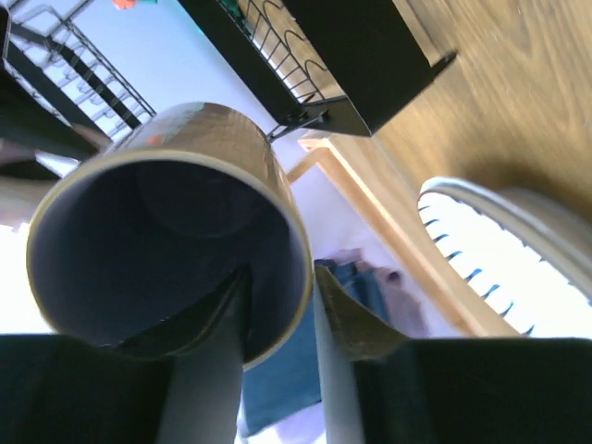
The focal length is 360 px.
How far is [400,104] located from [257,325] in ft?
0.51

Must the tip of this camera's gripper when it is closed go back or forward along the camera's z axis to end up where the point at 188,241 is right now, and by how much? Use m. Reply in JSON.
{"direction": "forward", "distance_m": 0.043}

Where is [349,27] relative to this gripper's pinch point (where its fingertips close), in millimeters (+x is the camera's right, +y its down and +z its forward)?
(34, -127, 46)

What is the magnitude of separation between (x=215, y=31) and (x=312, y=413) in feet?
1.98

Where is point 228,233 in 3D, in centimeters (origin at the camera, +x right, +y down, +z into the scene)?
(-3.9, 0.4, 20.1)

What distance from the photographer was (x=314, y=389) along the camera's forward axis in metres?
0.49

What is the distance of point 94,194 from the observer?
0.449ft

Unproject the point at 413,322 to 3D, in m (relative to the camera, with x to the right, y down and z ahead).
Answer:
(0.181, 0.150, 0.566)

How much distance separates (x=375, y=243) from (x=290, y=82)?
37.5 cm

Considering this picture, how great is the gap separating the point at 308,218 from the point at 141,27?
0.45 meters

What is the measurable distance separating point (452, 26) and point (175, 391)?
0.24m

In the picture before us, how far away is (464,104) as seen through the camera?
0.26 m

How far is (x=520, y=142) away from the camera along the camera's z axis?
0.780 feet

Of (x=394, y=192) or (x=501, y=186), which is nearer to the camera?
(x=501, y=186)

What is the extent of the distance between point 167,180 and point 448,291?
0.49m

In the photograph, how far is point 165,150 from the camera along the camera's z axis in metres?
0.09

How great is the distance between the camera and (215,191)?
19.6 cm

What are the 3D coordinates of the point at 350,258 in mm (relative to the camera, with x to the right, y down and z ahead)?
(95, 59, 667)

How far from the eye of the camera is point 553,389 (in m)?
0.03

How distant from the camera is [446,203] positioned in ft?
0.97

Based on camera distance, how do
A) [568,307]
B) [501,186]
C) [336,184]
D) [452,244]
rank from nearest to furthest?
[568,307]
[501,186]
[452,244]
[336,184]

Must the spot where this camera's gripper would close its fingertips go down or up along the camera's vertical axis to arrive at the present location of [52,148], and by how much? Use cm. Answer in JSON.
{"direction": "up", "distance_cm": 4.9}

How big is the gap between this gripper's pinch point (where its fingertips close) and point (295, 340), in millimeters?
430

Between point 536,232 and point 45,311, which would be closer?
point 45,311

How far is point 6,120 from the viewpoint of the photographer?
130mm

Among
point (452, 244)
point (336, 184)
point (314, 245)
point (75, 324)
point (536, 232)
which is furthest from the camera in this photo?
point (314, 245)
